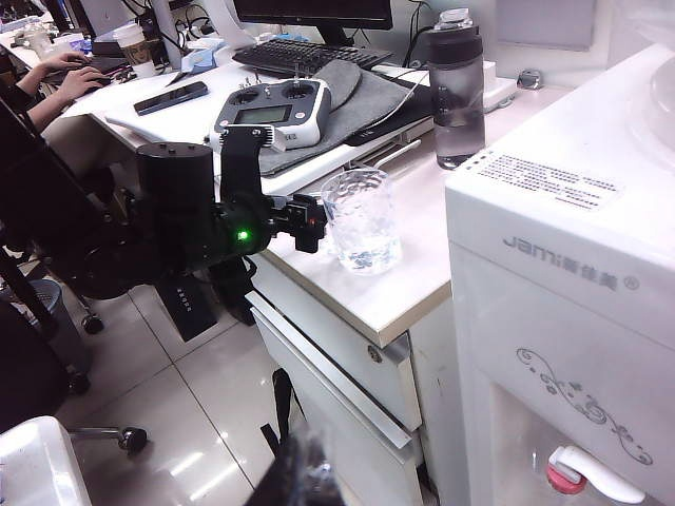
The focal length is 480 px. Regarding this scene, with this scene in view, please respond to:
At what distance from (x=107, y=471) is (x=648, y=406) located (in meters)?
1.436

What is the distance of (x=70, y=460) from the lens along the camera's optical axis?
0.413 metres

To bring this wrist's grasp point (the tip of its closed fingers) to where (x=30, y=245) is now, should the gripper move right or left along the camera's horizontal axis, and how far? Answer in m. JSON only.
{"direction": "left", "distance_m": 0.221}

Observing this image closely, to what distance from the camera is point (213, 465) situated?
4.112 feet

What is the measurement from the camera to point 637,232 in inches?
8.16

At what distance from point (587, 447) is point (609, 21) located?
2.292ft

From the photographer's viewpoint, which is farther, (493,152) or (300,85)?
(300,85)

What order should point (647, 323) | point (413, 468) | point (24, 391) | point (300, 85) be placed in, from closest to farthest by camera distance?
point (647, 323) → point (413, 468) → point (300, 85) → point (24, 391)

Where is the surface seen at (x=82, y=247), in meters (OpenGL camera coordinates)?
(-0.200, 0.003, -0.369)

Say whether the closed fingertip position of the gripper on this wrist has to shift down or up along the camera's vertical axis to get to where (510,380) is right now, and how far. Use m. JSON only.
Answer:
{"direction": "down", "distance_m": 0.048}

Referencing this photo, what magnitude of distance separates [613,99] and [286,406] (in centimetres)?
110.6

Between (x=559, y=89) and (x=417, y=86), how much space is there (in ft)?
0.886

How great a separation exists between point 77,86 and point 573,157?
1.664 metres

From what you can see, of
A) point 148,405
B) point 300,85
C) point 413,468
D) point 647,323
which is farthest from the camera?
point 148,405

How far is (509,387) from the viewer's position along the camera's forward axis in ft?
1.057

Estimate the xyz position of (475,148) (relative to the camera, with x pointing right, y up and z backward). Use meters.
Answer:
(0.187, 0.147, -0.681)

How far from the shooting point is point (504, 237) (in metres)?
0.258

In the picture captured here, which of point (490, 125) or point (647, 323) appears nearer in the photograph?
point (647, 323)

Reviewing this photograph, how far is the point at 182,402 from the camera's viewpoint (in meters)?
1.442

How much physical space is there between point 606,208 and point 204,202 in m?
0.307

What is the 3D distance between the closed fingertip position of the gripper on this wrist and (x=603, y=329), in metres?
0.193

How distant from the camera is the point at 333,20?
3.117 ft

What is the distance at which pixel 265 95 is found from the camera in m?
0.753

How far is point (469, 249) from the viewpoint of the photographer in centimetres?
28.7

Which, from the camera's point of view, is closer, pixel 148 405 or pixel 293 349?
pixel 293 349

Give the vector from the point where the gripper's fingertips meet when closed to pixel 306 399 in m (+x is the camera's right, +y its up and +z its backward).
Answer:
(-0.061, -0.240, -0.803)

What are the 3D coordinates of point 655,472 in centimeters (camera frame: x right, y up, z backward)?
(16.2, -11.5, -24.9)
